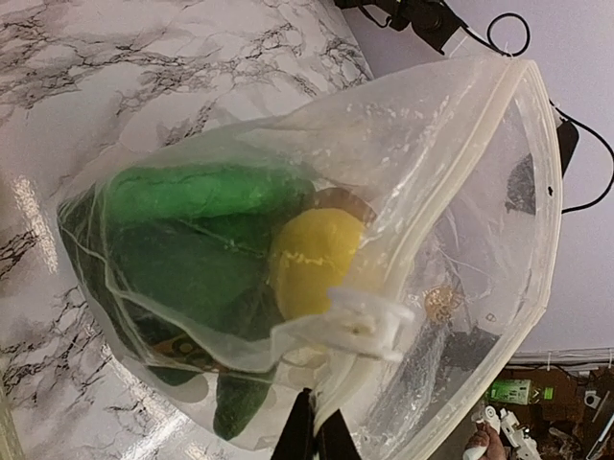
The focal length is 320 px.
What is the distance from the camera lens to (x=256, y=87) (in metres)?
0.334

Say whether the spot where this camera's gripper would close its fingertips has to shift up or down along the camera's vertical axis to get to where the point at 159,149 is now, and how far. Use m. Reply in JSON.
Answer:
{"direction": "up", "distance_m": 0.125}

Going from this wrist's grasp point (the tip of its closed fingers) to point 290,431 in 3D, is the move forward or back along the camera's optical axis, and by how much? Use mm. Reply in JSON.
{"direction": "back", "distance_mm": 24}

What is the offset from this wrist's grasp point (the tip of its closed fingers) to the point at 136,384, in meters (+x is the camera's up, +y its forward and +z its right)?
(-0.060, 0.112, -0.136)

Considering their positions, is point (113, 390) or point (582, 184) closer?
point (113, 390)

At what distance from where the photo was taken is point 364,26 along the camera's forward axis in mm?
520

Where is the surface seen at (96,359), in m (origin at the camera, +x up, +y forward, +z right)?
(-0.089, 0.187, -0.157)

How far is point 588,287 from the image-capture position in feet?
1.628

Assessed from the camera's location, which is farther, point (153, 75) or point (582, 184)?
point (582, 184)

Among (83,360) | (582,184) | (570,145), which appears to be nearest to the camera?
(83,360)

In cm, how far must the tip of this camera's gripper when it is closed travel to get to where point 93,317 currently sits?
18.7

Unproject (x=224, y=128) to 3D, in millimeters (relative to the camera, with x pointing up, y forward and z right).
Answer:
(103, 291, -85)

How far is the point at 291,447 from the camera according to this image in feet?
0.206

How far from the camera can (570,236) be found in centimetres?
48.7

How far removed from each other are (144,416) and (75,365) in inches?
2.65

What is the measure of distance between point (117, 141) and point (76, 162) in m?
0.039

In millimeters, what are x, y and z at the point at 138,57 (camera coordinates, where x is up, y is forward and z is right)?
(164, 235, -159)

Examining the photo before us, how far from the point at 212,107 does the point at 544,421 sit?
3.446 metres

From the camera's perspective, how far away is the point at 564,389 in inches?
22.44

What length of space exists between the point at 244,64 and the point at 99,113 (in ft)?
0.579

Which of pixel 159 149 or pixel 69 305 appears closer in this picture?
pixel 69 305

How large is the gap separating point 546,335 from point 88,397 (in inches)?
33.09

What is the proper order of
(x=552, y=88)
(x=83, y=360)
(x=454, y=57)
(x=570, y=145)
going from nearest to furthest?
(x=83, y=360) → (x=570, y=145) → (x=454, y=57) → (x=552, y=88)

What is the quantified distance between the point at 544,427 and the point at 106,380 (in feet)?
11.418

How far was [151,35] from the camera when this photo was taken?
24.4cm

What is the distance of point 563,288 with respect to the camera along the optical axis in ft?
1.758

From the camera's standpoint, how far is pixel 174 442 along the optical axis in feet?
0.700
